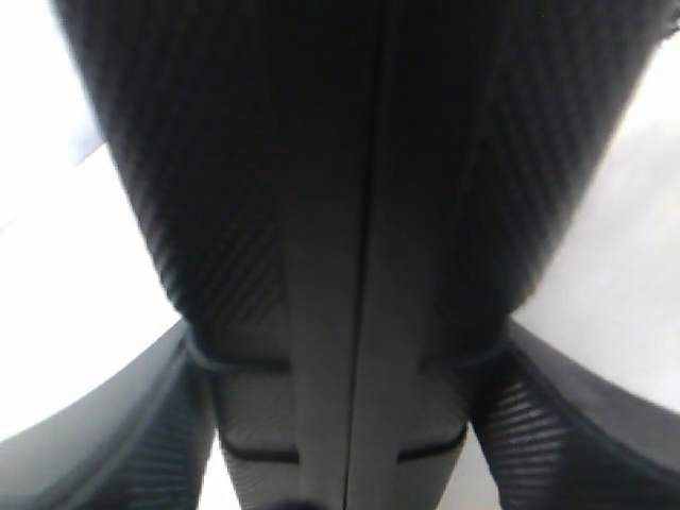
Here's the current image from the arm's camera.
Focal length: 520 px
<question>Report the point-to-point distance between the case seen at x=361, y=213 and pixel x=490, y=160.</question>
<answer>17 millimeters.</answer>
<question>Report the point-to-point distance between pixel x=311, y=283 and pixel x=578, y=353.</question>
<answer>133 millimeters.</answer>
<question>Report the point-to-point distance between pixel x=71, y=419 and pixel x=19, y=115.</question>
<answer>402 millimeters.</answer>
<question>Report the point-to-point distance between pixel x=278, y=471 and pixel x=674, y=295.</question>
<answer>138 millimeters.</answer>
<question>Range to pixel x=71, y=419?</question>
<answer>77 millimeters.</answer>
